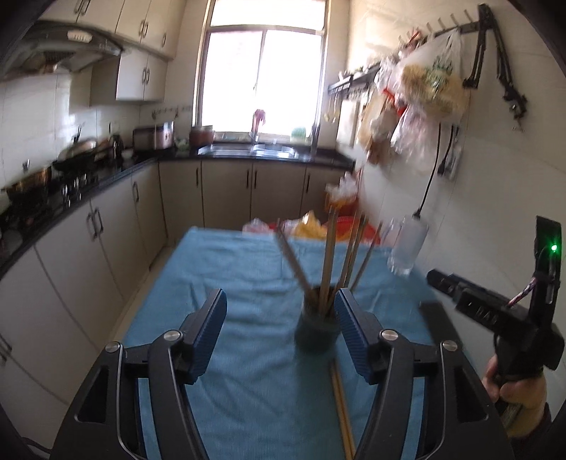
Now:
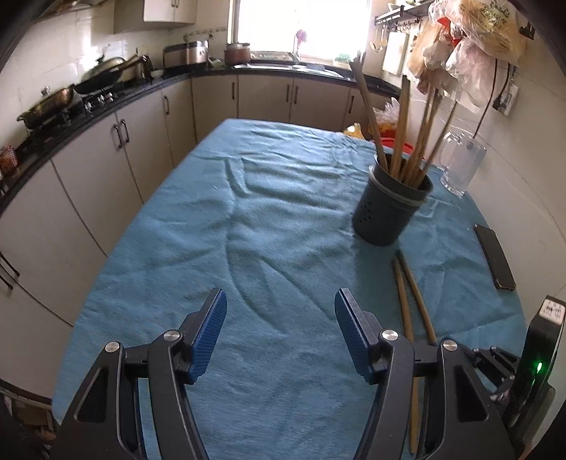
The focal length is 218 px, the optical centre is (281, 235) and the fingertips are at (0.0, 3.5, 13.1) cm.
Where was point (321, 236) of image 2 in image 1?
[268, 353]
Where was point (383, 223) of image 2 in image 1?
[317, 339]
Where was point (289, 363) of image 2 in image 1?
[251, 444]
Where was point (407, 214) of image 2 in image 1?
[334, 333]
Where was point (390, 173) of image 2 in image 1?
[319, 304]
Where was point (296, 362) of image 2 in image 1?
[255, 443]
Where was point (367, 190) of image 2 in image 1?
[301, 319]
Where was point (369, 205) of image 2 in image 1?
[303, 329]
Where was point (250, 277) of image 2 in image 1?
[218, 390]
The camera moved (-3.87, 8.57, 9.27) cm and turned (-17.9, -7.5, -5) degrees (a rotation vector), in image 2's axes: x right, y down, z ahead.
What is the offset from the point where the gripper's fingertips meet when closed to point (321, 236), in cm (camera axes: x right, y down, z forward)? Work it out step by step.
Same point in image 1: (268, 353)
Lens distortion: too large to triangulate
Depth ≈ 27.6 cm
Right of the camera = (x - centre x) · depth / focal length = (321 - 281) · 27.6 / 218 = 5.1 cm
Down from the camera = (y - centre y) · depth / focal length = (236 - 235) · 27.6 / 218 = 0.1 cm
Offset = (right, down, depth) - fingertips = (5.1, 0.1, 27.6) - (0.0, 3.5, 13.1) = (5.1, -3.4, 14.5) cm
Between the fingers? no
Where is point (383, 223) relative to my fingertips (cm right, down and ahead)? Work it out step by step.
Same point in image 1: (317, 339)
Lens distortion: too large to triangulate
Depth ≈ 24.7 cm
Right of the camera ≈ 12.5 cm
Down from the camera ≈ -1.5 cm
Offset = (right, down, depth) - fingertips = (12.5, -1.5, 24.7) - (0.0, 3.5, 13.1) = (12.5, -5.0, 11.6) cm
Between the fingers? no
